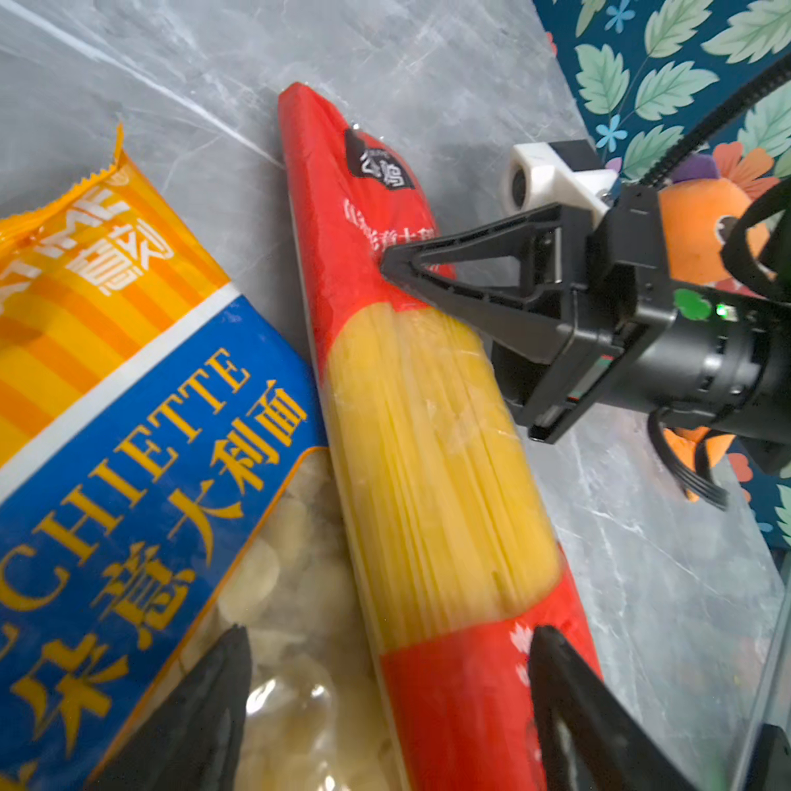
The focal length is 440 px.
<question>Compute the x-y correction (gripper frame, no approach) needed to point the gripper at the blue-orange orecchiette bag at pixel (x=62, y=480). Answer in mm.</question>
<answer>Left: 69 mm, up: 32 mm.</answer>
